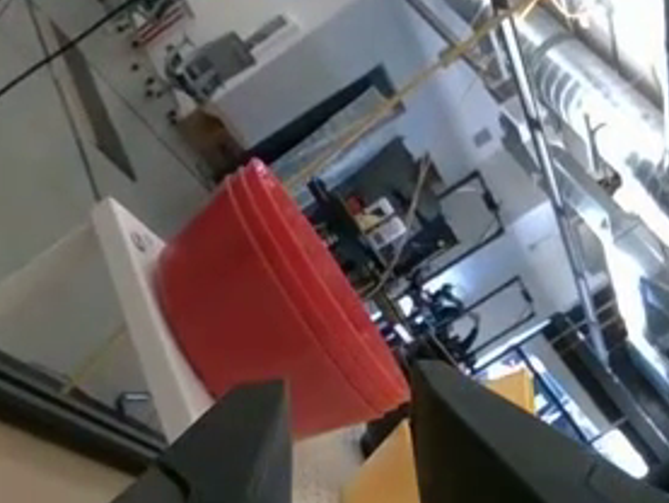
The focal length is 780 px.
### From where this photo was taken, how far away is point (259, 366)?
It's 11.3 in away.

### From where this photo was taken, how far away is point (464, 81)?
It's 181.9 in away.

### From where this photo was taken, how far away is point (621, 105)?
It's 164.7 in away.

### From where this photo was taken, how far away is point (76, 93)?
It's 165.4 in away.

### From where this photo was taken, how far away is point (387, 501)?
It's 13.7 in away.

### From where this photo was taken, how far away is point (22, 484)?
It's 15.3 in away.

